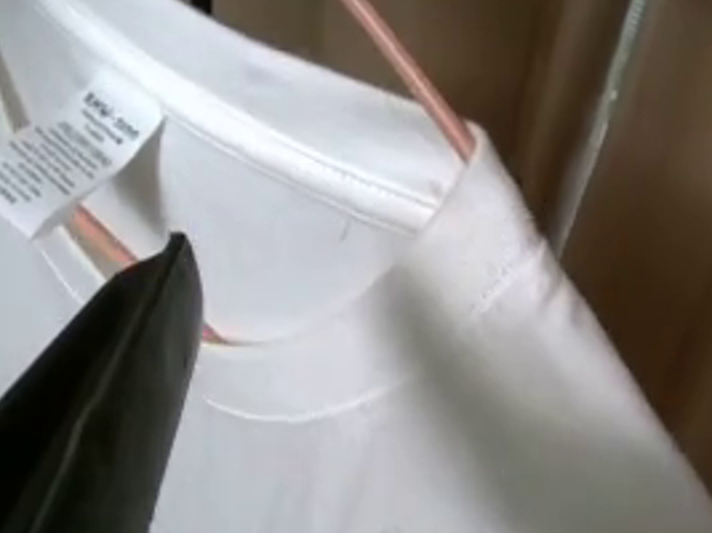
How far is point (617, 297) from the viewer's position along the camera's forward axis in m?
0.710

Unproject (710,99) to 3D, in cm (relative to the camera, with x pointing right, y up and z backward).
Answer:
(24.0, 11.4, -56.6)

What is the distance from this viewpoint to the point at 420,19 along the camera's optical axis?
794 mm

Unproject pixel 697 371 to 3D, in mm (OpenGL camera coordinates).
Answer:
(272, -83, -657)

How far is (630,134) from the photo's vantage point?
63.6 centimetres

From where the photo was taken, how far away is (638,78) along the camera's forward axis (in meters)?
0.613

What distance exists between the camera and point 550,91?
686 millimetres

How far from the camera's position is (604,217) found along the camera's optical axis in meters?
0.690

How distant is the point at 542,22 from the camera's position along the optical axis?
68.4 cm

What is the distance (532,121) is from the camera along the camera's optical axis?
71.8 centimetres

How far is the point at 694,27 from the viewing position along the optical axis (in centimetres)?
55.9
